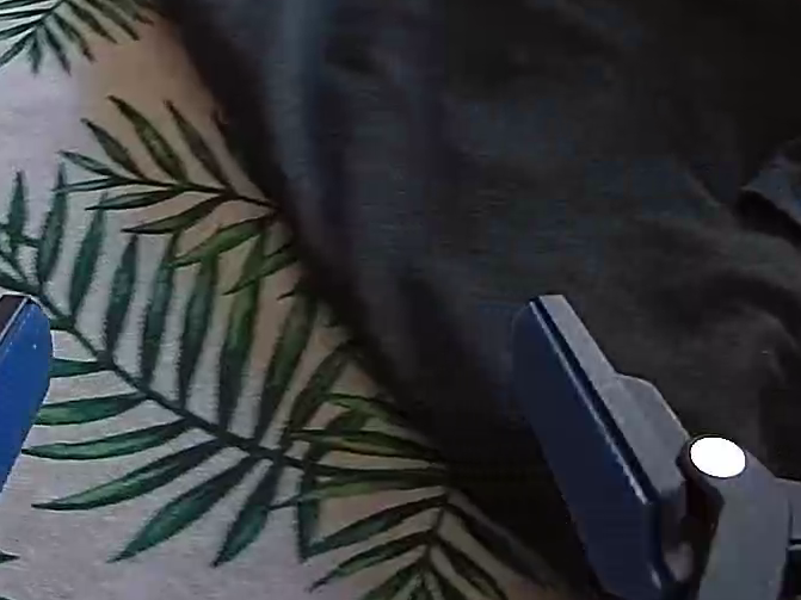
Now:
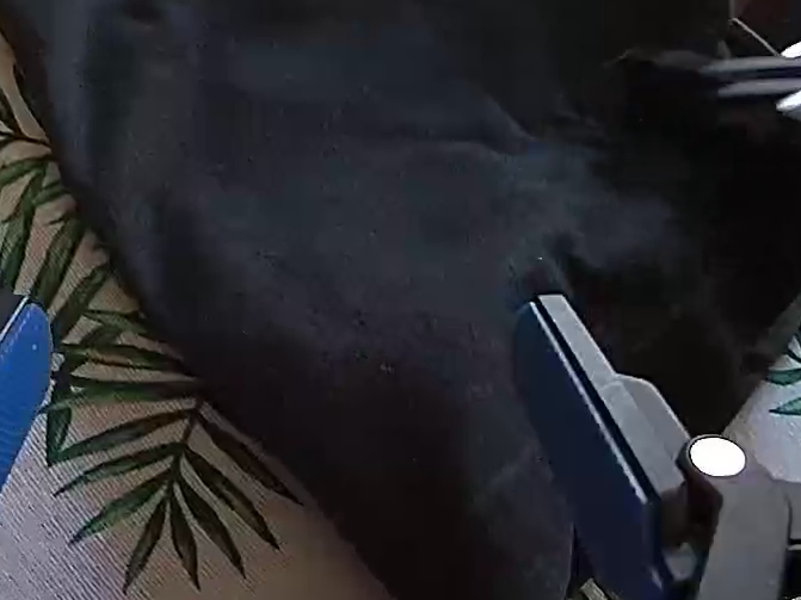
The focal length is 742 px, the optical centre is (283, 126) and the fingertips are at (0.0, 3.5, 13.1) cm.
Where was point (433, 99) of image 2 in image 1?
[643, 172]
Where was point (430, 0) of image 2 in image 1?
[630, 67]
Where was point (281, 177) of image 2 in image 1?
[511, 250]
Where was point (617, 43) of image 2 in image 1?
[800, 122]
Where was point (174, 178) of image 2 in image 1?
[410, 249]
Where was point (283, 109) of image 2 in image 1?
[507, 176]
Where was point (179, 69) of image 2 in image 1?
[404, 128]
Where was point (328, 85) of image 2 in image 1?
[546, 152]
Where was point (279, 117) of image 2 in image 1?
[504, 185]
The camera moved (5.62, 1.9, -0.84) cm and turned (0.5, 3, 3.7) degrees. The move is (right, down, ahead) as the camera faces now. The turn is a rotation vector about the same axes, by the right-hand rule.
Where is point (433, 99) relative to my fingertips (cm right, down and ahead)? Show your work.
Match in image 1: (643, 172)
Lens distortion: too large to triangulate
Estimated depth ≈ 22.8 cm
Right of the camera = (x - centre x) · depth / focal length = (433 - 283) · 22.8 / 742 = 4.6 cm
Down from the camera = (y - centre y) · depth / focal length = (99 - 126) · 22.8 / 742 = -0.8 cm
Offset = (right, down, depth) - fingertips = (4.6, -0.8, 22.8) - (0.0, 3.5, 13.1) = (4.6, -4.3, 9.7) cm
If I closed now, would that point be between the fingertips? no
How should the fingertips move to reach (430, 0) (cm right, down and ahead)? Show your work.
Match in image 1: (630, 67)
Lens distortion: too large to triangulate
Estimated depth ≈ 25.2 cm
Right of the camera ≈ 5.1 cm
Down from the camera ≈ -4.4 cm
Offset = (right, down, depth) - fingertips = (5.1, -4.4, 25.2) - (0.0, 3.5, 13.1) = (5.1, -7.9, 12.1) cm
If I closed now, would that point be between the fingertips? no
